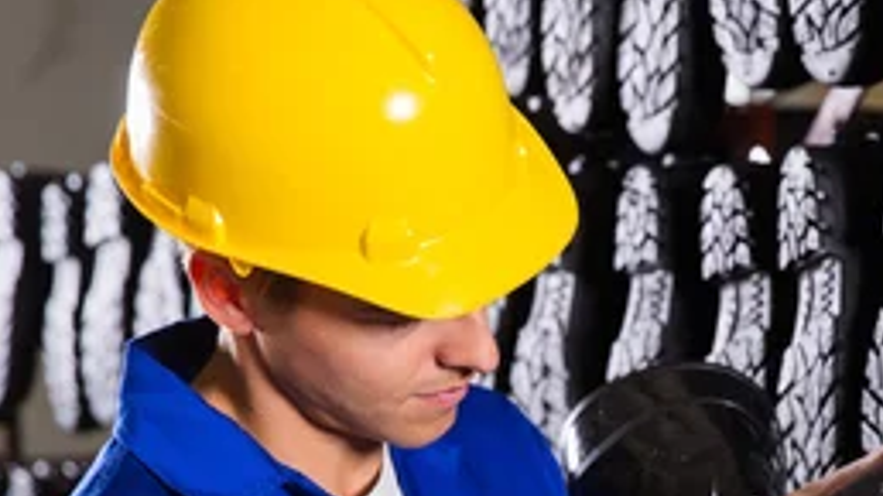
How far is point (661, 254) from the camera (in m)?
2.59
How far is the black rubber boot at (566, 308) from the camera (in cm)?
274.4
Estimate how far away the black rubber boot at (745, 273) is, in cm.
244.1
